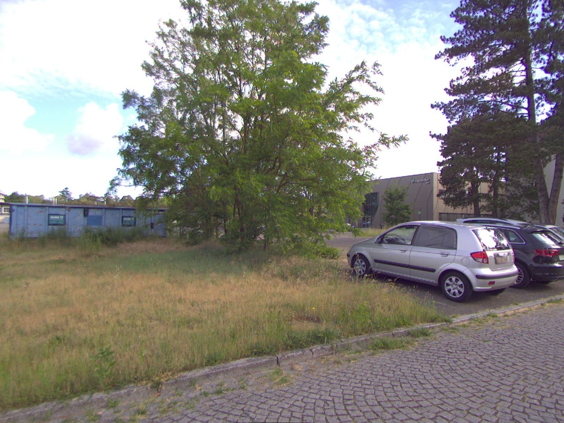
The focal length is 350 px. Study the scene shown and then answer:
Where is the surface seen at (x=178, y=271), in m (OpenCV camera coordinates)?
(-2.55, 1.41, 8.44)

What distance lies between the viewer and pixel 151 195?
545 inches

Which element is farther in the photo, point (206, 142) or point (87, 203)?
point (87, 203)

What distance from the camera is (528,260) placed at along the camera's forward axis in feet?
26.8

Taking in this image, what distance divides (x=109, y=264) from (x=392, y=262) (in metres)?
7.22

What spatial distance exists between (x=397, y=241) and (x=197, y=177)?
1000 cm

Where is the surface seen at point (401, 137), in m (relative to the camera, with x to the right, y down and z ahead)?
(3.76, -2.23, 11.02)

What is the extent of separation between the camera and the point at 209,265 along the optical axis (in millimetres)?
8876

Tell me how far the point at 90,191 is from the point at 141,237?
16.4 ft

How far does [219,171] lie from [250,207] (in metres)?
1.58

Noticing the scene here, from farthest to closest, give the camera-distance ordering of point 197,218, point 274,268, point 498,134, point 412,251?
point 498,134 → point 197,218 → point 274,268 → point 412,251

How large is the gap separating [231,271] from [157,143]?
15.5 ft

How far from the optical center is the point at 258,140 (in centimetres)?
1089

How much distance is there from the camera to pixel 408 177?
66.7m

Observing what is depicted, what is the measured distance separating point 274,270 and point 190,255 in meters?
2.96

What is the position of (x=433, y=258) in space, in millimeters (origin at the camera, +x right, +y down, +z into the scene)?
(3092, 919, 7166)

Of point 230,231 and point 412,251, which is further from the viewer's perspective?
point 230,231

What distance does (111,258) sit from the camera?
981cm

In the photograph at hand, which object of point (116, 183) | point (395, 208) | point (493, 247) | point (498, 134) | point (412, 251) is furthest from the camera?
point (395, 208)

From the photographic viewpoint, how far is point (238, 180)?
9.00 metres

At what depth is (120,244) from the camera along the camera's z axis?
41.8ft

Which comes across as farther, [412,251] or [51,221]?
[51,221]

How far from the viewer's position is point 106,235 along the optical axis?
553 inches
